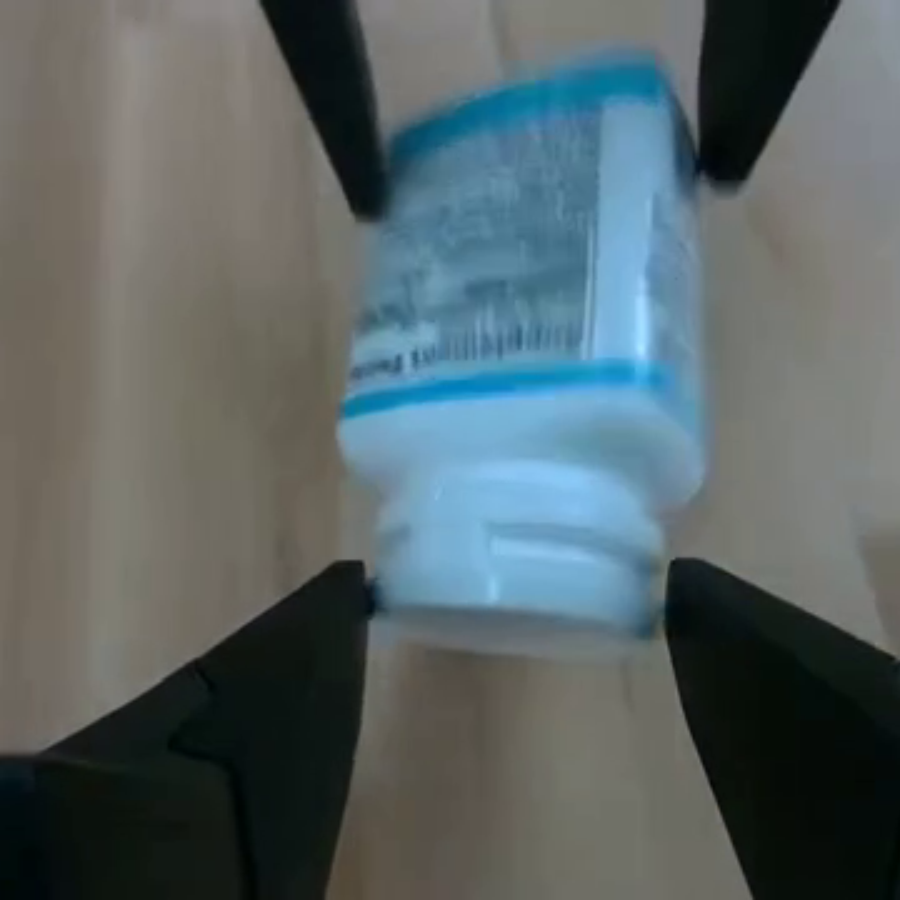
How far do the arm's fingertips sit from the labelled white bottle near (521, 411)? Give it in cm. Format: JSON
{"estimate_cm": 2.7}
